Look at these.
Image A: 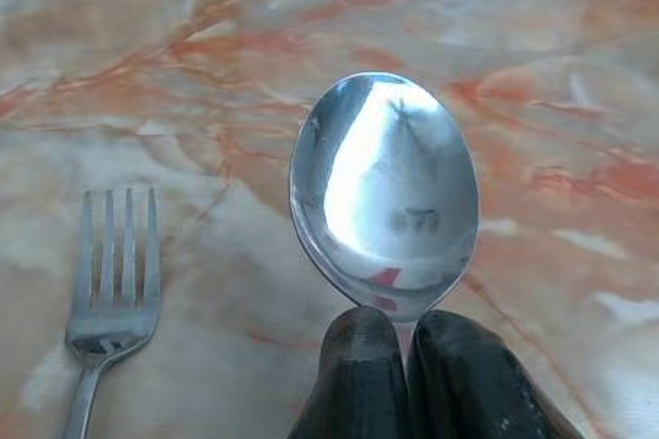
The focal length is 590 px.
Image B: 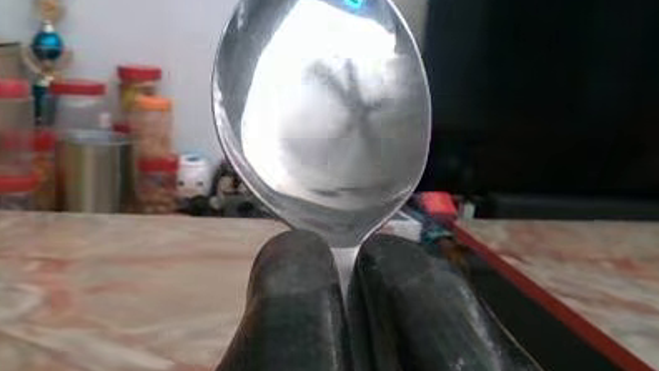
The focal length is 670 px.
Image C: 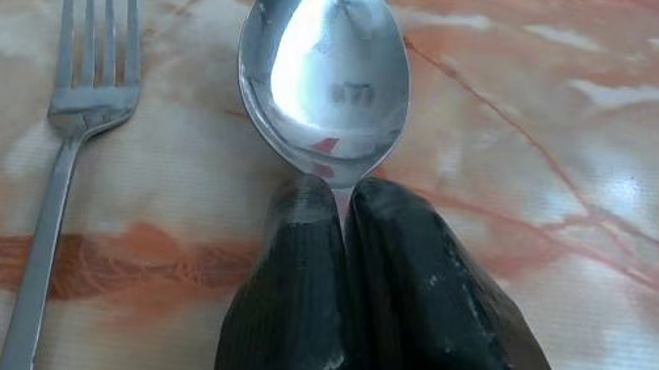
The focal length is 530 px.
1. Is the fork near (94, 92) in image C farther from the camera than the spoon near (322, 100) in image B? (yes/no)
yes
